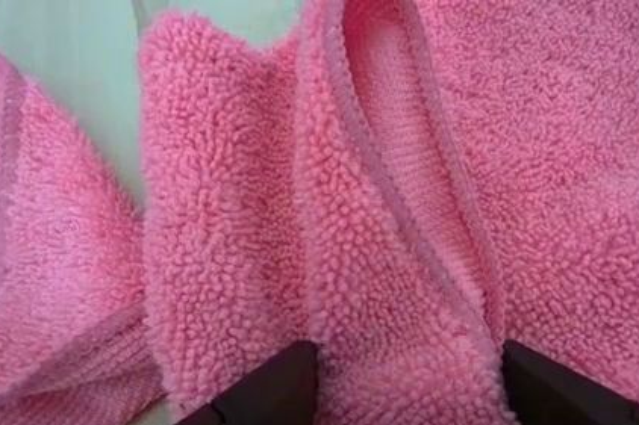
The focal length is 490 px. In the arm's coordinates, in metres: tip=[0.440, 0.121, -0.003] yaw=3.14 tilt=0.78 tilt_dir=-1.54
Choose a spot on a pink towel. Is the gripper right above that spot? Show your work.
Pink towel: pixel (570, 191)
Where the gripper would land: (412, 358)
Gap right in the image ≈ 0.040 m
Gap up in the image ≈ 0.040 m
Image right, in the arm's axes = (cos(yaw), sin(yaw)) = (cos(3.14), sin(3.14)) = (-1.000, 0.002)
Image up, in the arm's axes = (-sin(yaw), cos(yaw)) = (-0.002, -1.000)
Move = gap right × image right + gap up × image up = 0.040 × (-1.000, 0.002) + 0.040 × (-0.002, -1.000) = (-0.040, -0.040) m
New position = tip + move = (0.440, 0.121) + (-0.040, -0.040) = (0.400, 0.081) m
Distance to move = √((-0.040)² + (-0.040)²) = 0.057 m
Lined up (within 0.02 m)? 0.057 ≥ 0.02, so no
